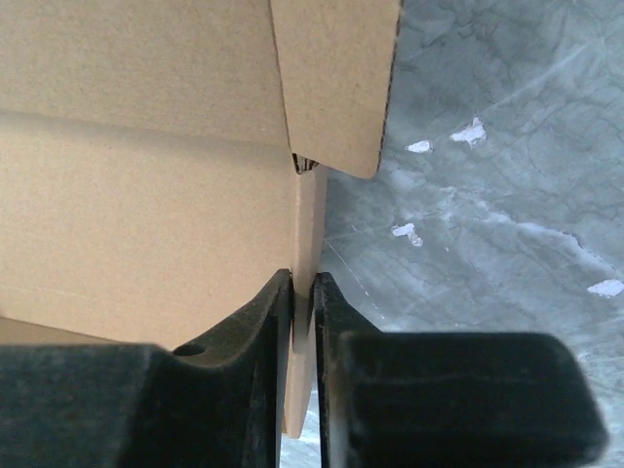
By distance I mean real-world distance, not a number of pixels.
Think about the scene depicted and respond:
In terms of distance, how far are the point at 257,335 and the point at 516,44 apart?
0.339 ft

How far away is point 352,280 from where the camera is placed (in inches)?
6.25

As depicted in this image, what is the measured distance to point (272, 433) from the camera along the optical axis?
9.5 cm

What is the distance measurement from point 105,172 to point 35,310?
0.381ft

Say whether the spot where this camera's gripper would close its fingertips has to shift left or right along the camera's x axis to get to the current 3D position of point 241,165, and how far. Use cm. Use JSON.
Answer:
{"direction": "left", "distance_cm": 2.5}

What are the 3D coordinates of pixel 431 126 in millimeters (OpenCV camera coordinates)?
(35, -33, 121)

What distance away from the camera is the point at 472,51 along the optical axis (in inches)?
4.26

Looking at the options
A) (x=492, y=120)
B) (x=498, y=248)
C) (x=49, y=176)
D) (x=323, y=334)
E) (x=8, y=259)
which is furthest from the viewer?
(x=8, y=259)

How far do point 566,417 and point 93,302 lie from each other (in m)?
0.218

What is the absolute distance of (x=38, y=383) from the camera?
32mm

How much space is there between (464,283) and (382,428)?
12.9 cm

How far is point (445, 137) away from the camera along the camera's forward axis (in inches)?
4.80

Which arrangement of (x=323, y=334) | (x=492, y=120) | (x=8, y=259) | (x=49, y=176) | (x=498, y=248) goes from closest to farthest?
(x=323, y=334) → (x=492, y=120) → (x=498, y=248) → (x=49, y=176) → (x=8, y=259)

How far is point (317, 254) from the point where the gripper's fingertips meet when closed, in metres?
0.011

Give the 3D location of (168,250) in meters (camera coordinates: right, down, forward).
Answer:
(-0.066, 0.008, 0.168)

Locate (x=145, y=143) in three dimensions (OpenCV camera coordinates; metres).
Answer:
(-0.065, -0.033, 0.142)

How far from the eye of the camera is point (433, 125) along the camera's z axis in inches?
4.75

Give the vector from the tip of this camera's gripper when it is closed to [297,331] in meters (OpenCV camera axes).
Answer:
(-0.005, 0.023, 0.001)

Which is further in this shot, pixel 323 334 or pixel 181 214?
pixel 181 214

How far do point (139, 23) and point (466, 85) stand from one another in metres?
0.096

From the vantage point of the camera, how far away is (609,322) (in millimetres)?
143

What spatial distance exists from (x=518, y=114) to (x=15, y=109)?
0.561 ft

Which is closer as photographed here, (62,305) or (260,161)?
(260,161)

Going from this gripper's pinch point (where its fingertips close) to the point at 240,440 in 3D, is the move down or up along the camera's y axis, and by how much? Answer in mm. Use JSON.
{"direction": "down", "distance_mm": 19}

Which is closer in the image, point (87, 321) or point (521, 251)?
point (521, 251)

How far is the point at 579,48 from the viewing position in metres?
0.102

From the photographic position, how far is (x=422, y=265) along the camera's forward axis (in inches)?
5.82
